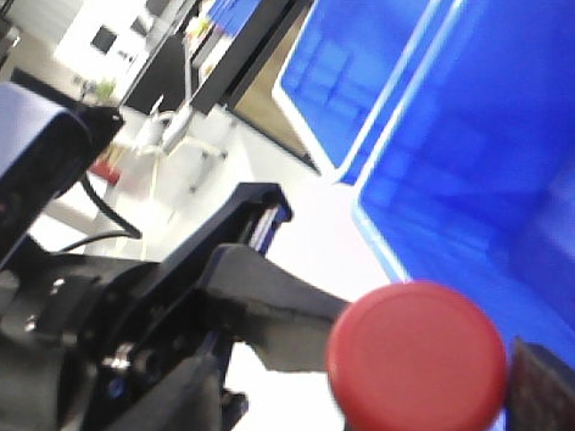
Q: To keep a napkin apart from the blue crate at pixel (x=498, y=168), which side of the photo, left or right, should it be placed on? Return JSON.
A: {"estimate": "left"}
Q: Suppose you trimmed away the right half of the picture. Would most of the red button at pixel (x=416, y=354) remain? Return JSON.
A: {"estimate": "no"}
Q: Once the photo is flipped left to right, which side of the frame holds the red button at pixel (x=416, y=354), right or left? Return JSON.
A: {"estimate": "left"}
